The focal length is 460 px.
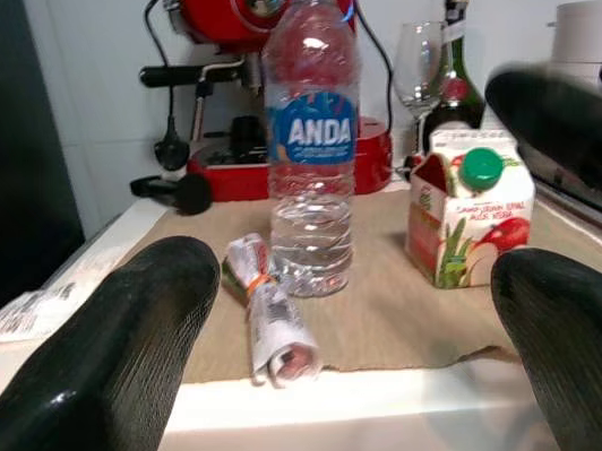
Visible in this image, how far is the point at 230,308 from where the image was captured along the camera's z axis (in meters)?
0.328

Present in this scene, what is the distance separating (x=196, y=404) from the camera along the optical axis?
9.59 inches

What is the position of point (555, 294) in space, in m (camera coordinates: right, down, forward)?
(0.043, 0.012, 0.077)

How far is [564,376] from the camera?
76mm

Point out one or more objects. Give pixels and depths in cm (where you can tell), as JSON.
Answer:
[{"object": "rolled packet", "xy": [272, 315], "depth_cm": 27.2}, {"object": "wine bottle", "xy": [455, 57], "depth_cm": 62.5}, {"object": "red machine", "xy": [251, 72], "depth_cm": 57.8}, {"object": "glass", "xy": [413, 61]}]

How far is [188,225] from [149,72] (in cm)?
23.7

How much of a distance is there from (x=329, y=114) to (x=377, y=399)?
168mm

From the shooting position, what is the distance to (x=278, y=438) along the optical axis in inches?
9.14

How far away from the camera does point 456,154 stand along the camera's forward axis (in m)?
0.324

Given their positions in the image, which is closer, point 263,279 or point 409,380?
point 409,380

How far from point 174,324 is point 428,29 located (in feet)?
1.925

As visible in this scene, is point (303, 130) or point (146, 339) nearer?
point (146, 339)

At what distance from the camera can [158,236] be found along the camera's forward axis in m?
0.467

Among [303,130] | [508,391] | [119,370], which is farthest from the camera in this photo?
[303,130]

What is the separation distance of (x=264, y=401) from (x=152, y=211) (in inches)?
14.02

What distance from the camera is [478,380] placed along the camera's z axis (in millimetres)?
246

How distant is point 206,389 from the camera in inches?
9.94

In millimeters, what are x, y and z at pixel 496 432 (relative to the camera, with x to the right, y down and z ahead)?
(101, 107, 235)
